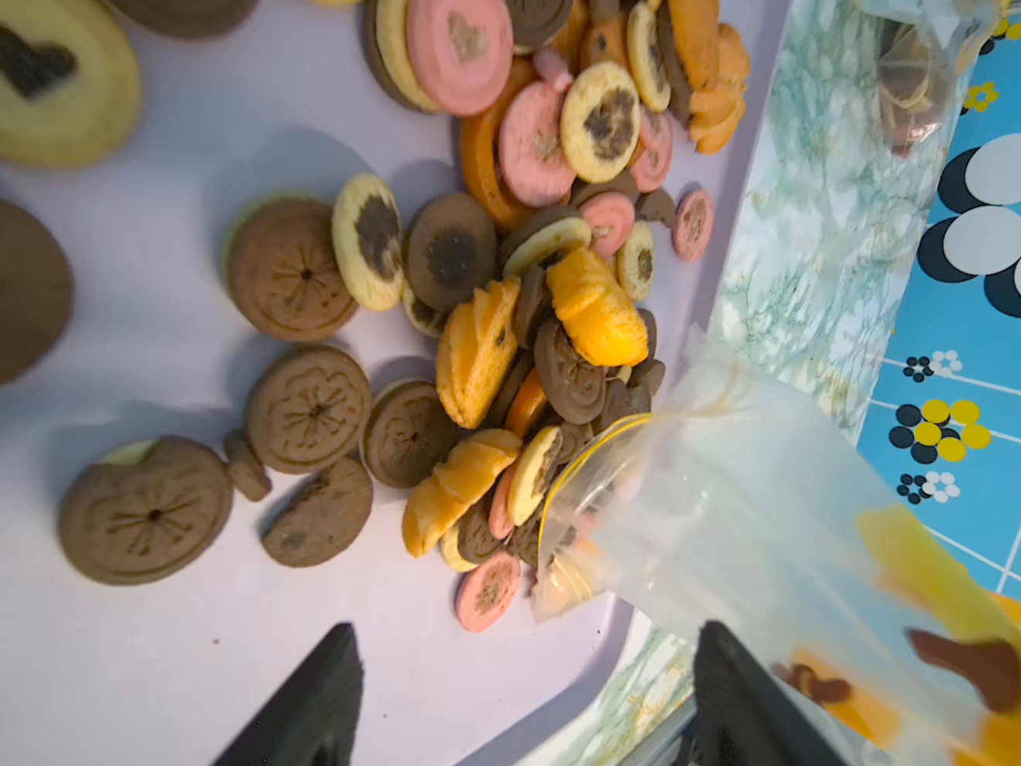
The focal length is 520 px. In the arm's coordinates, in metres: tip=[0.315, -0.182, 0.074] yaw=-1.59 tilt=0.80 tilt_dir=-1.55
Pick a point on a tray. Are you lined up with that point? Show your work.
Tray: at (25, 704)
Spot straight below the gripper: (404, 544)
Offset right in the picture ≈ -0.066 m
Offset up in the picture ≈ -0.006 m
Picture right, in the arm's axes = (cos(yaw), sin(yaw)) = (cos(-1.59), sin(-1.59)) = (-0.019, -1.000)
Picture up, in the arm's axes = (-sin(yaw), cos(yaw)) = (1.000, -0.019)
Move = offset right × picture right + offset up × picture up = -0.066 × (-0.019, -1.000) + (-0.006) × (1.000, -0.019) = (-0.005, 0.066) m
New position = tip + move = (0.315, -0.182) + (-0.005, 0.066) = (0.310, -0.116) m
Distance to move = √((-0.005)² + 0.066²) = 0.066 m
Lined up (within 0.02 m)? 0.066 ≥ 0.02, so no
